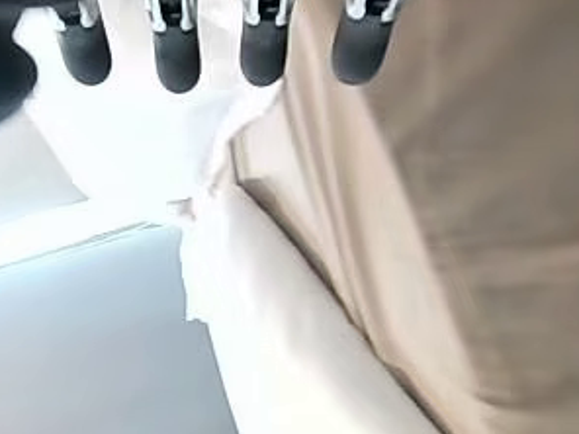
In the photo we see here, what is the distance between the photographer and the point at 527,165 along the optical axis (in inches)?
15.96

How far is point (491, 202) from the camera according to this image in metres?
0.406

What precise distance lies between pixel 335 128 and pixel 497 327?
0.169m

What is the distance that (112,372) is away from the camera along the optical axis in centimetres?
158.5

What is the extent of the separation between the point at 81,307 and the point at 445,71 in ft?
4.626

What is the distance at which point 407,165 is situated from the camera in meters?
0.415

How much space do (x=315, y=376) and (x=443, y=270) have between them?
0.164m

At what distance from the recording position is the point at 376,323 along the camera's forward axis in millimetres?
497

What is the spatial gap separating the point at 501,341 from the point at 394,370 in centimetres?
9.9

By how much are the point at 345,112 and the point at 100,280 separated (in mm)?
1326

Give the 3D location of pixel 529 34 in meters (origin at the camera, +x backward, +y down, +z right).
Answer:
(-0.402, -0.111, 0.141)

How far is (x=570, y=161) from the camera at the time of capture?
1.337ft

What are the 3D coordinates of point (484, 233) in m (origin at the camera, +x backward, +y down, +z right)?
(-0.408, 0.009, 0.115)

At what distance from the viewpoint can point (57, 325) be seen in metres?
1.584

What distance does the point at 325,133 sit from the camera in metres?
0.484

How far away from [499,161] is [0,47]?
1.210ft

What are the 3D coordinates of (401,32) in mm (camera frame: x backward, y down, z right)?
(-398, -115, 68)

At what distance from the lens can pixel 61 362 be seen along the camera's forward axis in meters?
1.566
